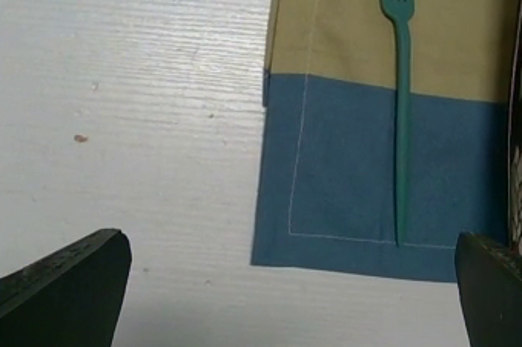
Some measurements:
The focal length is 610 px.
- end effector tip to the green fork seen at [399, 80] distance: 22 cm.
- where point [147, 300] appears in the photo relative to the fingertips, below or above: Below.
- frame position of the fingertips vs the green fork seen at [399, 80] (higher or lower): Lower.
